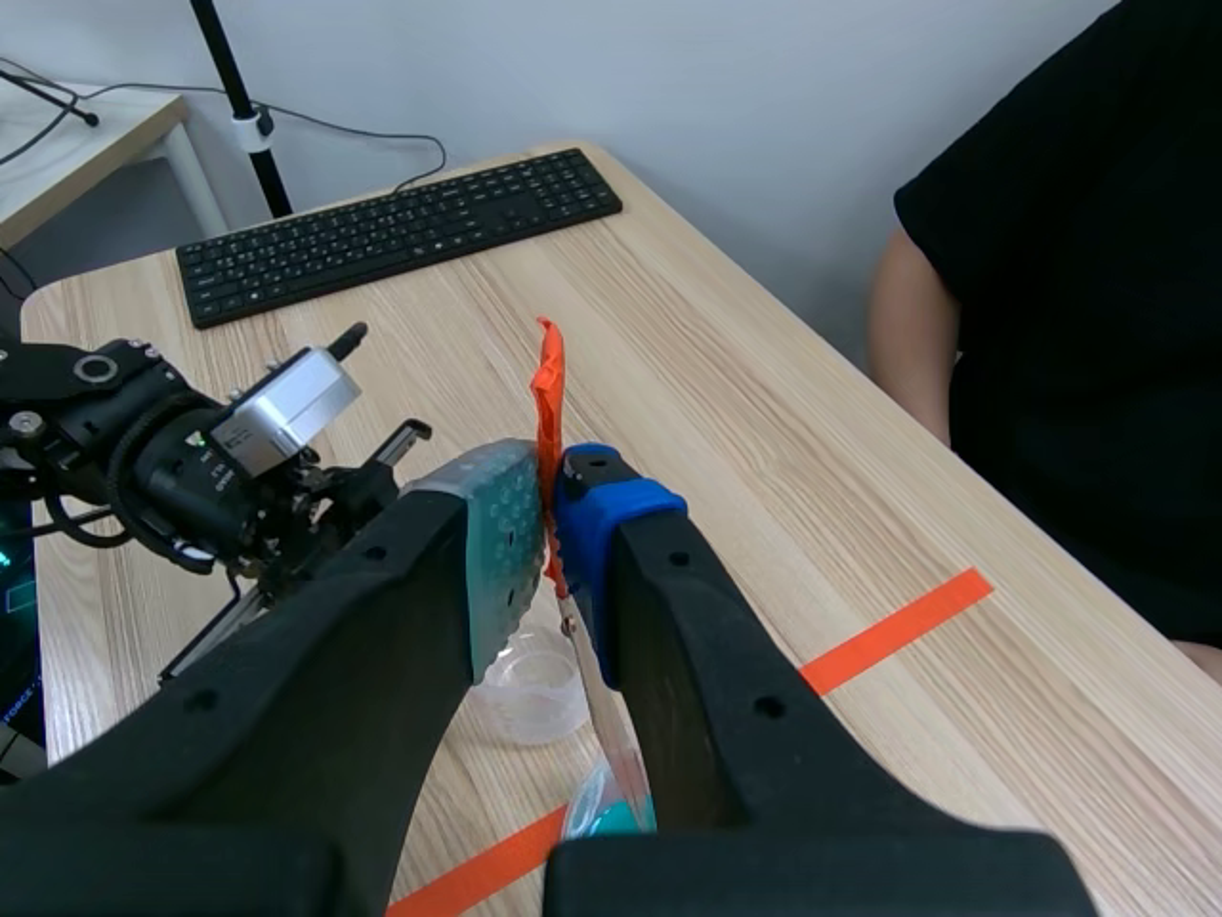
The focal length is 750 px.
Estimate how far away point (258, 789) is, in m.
0.062
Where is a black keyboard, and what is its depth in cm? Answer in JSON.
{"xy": [401, 228], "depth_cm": 72.7}
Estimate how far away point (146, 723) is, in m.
0.061
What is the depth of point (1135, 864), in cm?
37.8
